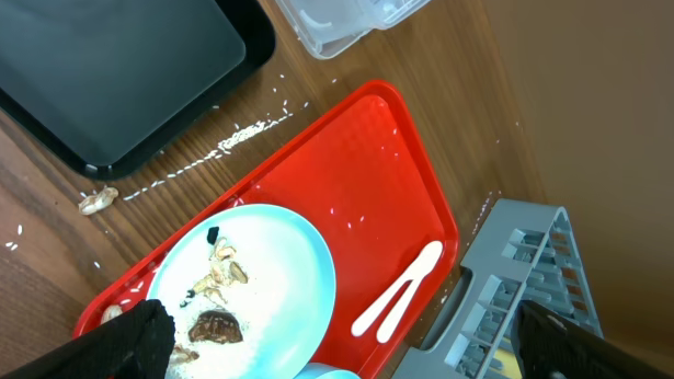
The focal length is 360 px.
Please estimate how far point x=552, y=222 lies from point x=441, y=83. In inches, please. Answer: Approximately 10.7 in
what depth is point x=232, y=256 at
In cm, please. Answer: Approximately 31.9 cm
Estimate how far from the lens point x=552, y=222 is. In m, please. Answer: Approximately 0.532 m
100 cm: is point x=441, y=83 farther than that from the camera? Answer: No
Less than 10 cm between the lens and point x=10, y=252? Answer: No
